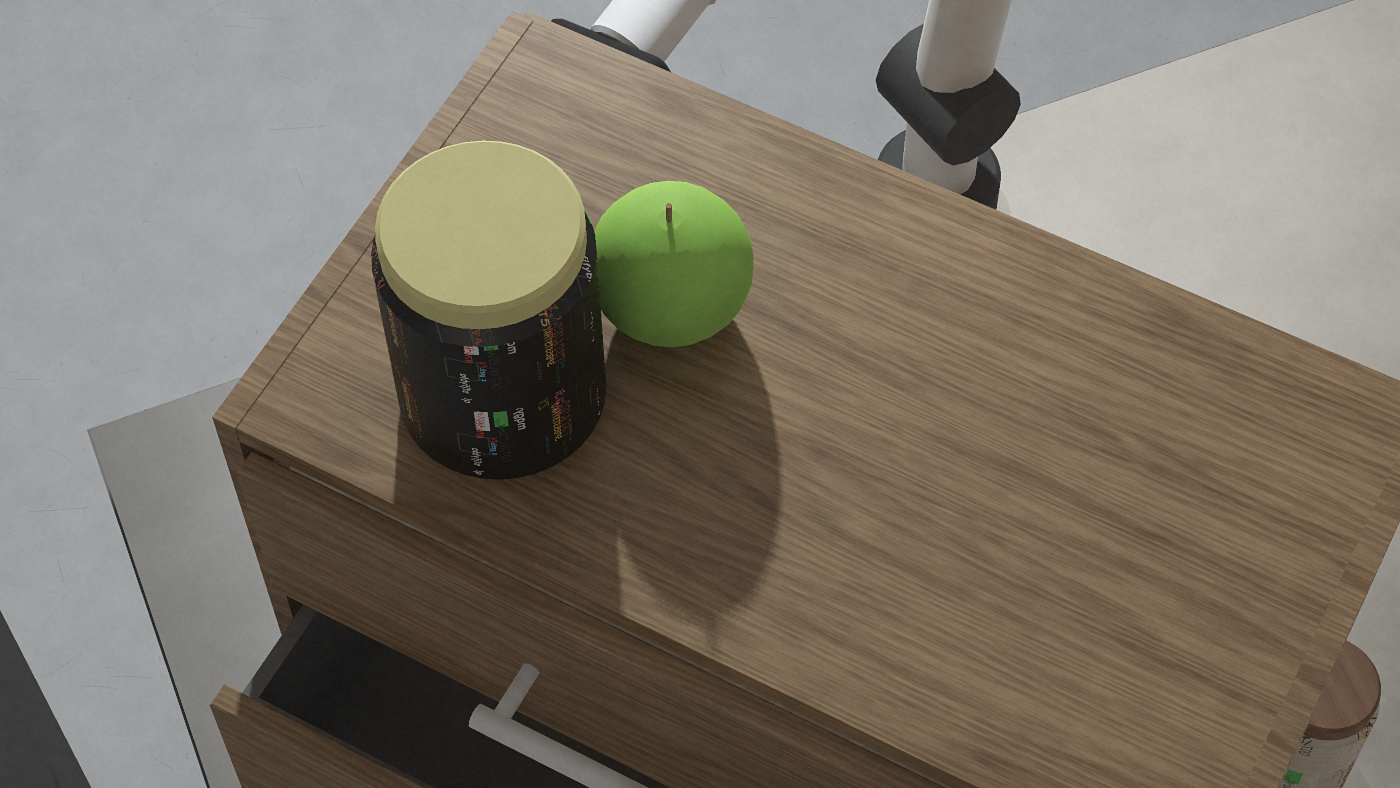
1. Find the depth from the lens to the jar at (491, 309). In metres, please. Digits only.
1.003
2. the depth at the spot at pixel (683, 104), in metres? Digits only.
1.212
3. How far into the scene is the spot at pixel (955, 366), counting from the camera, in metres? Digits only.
1.138
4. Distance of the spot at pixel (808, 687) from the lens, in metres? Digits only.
1.060
